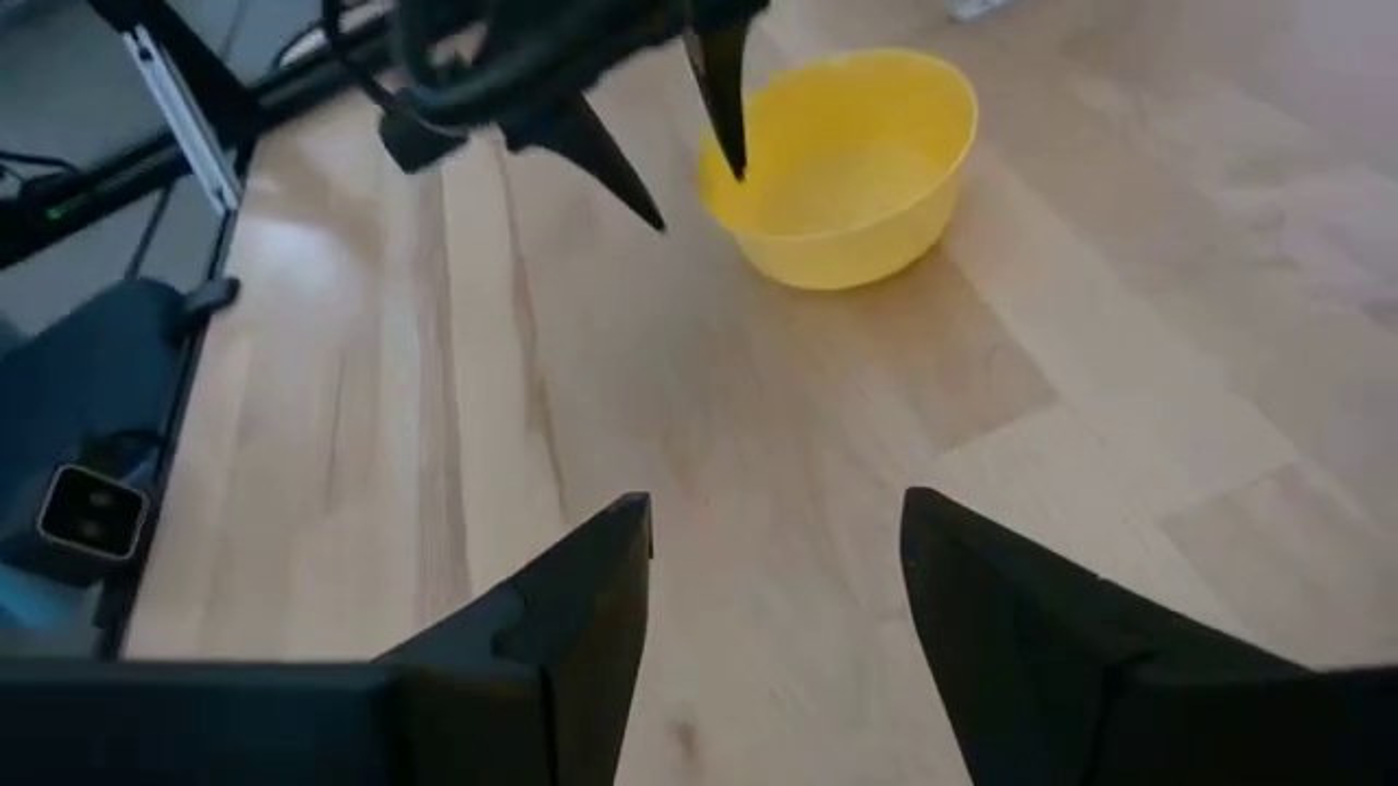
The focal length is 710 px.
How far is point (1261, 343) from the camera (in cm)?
23.5
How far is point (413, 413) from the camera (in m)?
0.359
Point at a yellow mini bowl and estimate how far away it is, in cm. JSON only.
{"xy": [861, 121], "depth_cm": 33.8}
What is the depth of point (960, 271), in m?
0.293
